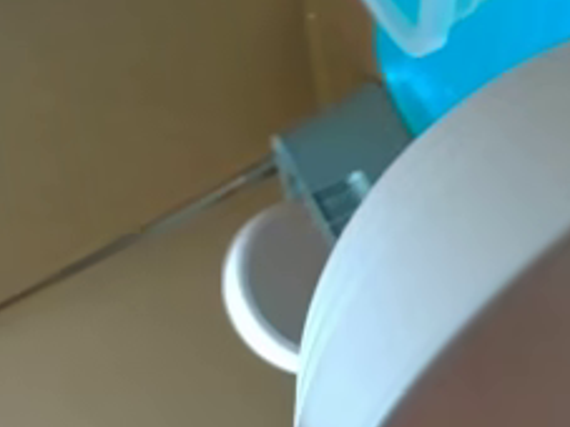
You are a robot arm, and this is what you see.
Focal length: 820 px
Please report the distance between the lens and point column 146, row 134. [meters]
0.956m

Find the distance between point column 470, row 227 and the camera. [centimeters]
7.9cm

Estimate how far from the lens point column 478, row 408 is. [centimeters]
13.6cm

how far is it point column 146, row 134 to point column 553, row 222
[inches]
35.9in

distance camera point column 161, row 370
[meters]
1.171m

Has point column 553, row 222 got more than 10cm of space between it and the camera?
no

